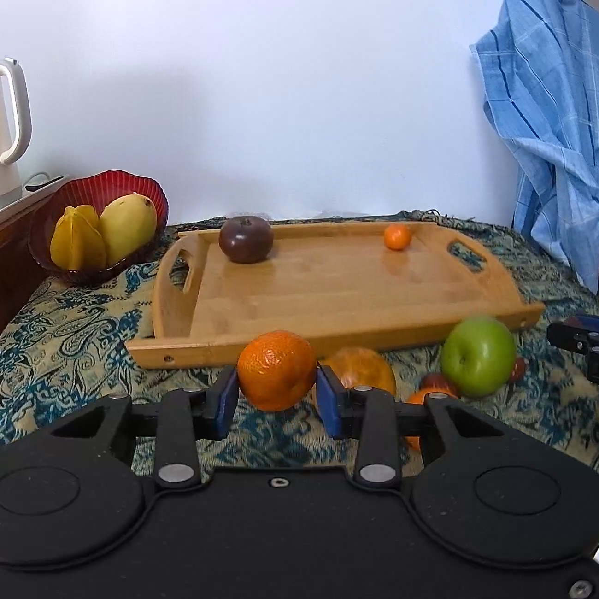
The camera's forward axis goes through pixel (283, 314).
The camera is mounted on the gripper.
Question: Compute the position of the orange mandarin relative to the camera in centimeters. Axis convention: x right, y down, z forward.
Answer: [-0.1, 3.1, 13.6]

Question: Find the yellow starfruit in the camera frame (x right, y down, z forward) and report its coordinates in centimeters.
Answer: [-23.7, -6.2, 35.3]

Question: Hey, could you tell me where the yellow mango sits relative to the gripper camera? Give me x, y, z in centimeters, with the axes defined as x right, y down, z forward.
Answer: [-18.9, -7.9, 39.7]

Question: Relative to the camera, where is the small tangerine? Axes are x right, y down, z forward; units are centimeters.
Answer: [15.2, -6.9, 42.0]

